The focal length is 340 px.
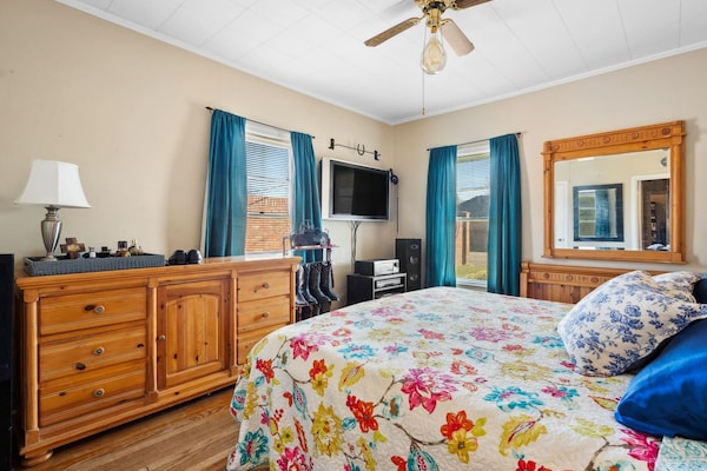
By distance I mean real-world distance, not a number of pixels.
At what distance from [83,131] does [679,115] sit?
15.1 feet

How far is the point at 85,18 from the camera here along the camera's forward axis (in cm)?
238

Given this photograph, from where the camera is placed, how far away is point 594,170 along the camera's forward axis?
126 inches

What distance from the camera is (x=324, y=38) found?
2701 millimetres

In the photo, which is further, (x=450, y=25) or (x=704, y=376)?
(x=450, y=25)

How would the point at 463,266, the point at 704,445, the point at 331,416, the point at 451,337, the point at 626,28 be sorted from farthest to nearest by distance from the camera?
the point at 463,266 → the point at 626,28 → the point at 451,337 → the point at 331,416 → the point at 704,445

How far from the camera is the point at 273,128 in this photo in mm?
3486

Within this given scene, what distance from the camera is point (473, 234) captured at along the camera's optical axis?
409cm

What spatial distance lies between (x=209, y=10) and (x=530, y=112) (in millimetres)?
3120

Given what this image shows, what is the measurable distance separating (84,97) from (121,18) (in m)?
0.65

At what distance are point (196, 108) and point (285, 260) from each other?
1.50m

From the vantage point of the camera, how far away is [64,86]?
231cm

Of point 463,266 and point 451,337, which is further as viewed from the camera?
point 463,266

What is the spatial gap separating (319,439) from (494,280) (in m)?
2.91

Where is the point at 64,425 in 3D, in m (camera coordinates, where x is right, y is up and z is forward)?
(-1.57, -1.03, 1.91)

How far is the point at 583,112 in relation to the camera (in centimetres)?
324

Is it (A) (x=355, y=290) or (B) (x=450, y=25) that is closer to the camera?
(B) (x=450, y=25)

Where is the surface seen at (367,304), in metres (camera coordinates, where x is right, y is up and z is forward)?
(0.09, -0.44, 2.19)

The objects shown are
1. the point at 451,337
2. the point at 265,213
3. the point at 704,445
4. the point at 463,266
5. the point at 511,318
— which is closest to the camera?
the point at 704,445

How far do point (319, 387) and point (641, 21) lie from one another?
10.7ft

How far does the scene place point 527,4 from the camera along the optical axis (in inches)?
87.9

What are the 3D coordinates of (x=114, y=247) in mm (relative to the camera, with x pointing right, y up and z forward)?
(-1716, -89, 2516)

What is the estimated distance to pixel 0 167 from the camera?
2.11 m
